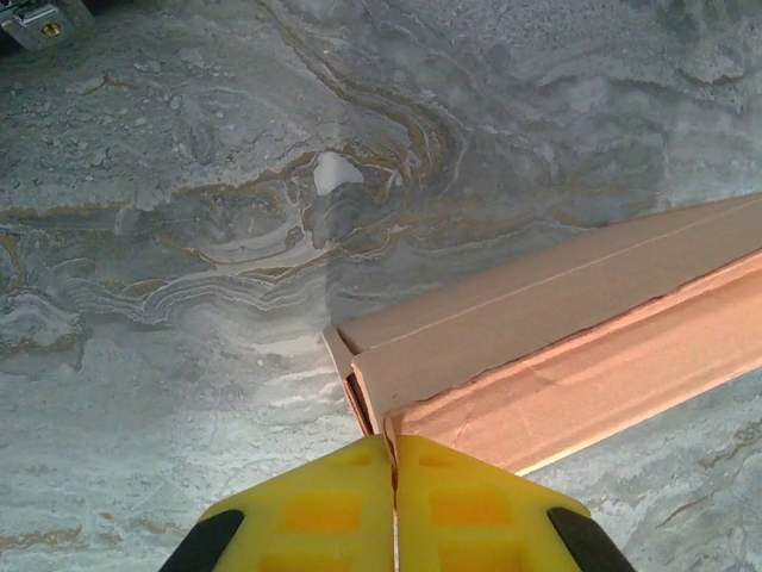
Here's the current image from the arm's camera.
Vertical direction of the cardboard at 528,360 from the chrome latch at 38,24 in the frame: down
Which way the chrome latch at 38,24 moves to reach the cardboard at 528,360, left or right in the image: right.
